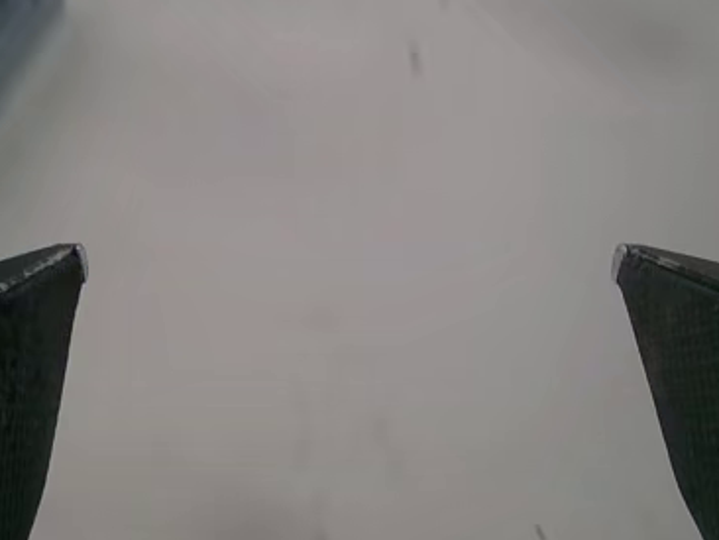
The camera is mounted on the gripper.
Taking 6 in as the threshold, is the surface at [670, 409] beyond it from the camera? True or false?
False.
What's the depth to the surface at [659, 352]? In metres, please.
0.097
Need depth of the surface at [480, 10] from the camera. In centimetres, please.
22.0
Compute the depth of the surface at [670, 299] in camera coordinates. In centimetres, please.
9.4
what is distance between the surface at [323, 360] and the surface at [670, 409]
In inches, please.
3.5
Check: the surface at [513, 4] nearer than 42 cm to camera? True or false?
True.
